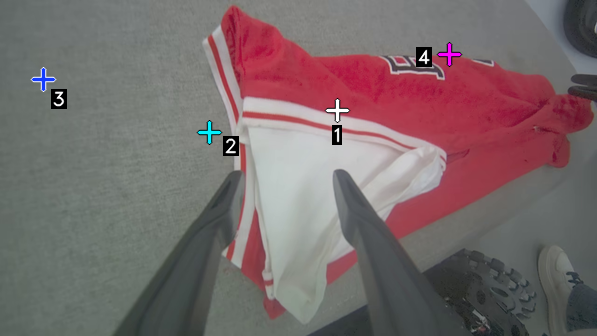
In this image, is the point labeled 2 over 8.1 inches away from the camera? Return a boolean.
False
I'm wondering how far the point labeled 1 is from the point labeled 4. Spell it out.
Seven inches.
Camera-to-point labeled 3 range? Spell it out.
Six inches.
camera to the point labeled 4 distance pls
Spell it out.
Ten inches.
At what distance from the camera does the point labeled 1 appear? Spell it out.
Seven inches.
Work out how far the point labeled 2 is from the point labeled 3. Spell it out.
Four inches.
